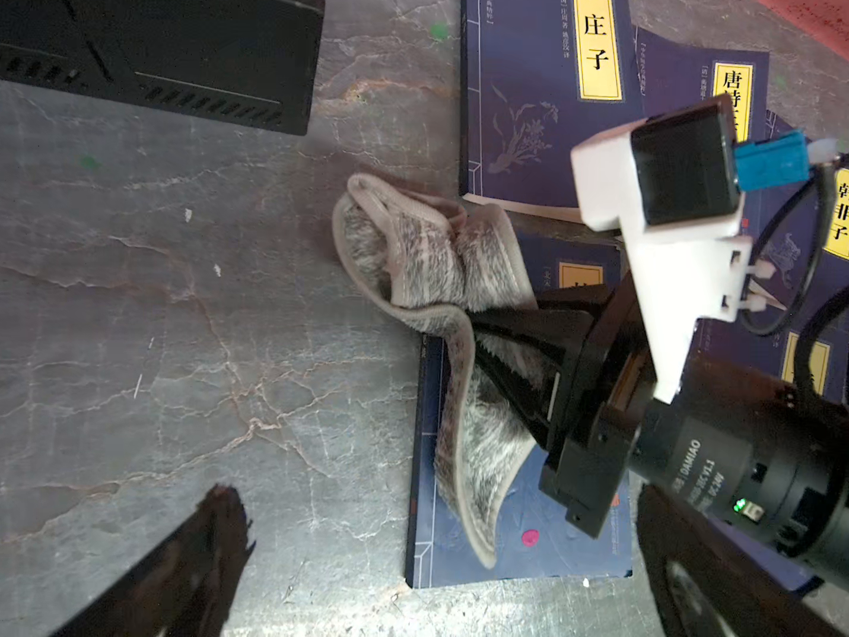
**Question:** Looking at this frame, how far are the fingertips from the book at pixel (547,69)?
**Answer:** 279 millimeters

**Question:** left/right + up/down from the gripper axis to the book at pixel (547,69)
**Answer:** right 76 millimeters and up 84 millimeters

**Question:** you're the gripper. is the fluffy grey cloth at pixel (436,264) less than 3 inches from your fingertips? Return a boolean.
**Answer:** false

